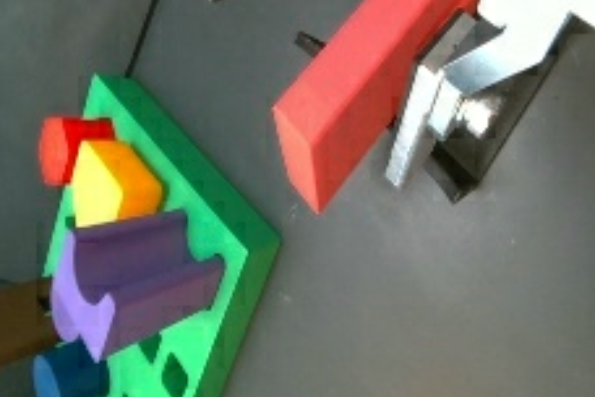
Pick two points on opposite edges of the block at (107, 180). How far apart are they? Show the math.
Physical span ≈ 6.7 cm
Endpoints: (74, 185), (154, 175)
Apparent span = √((154 − 74)² + (185 − 175)²) = 81 px
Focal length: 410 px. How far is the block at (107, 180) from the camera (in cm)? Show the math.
Depth = focal length × physical span ÷ apparent span = 410 × 6.7 ÷ 81 = 33.9 cm
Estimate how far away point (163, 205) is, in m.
0.361
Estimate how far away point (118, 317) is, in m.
0.244
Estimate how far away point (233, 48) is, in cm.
38.3
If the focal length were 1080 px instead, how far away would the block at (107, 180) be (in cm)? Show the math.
Depth = focal length × physical span ÷ apparent span = 1080 × 6.7 ÷ 81 = 89.3 cm
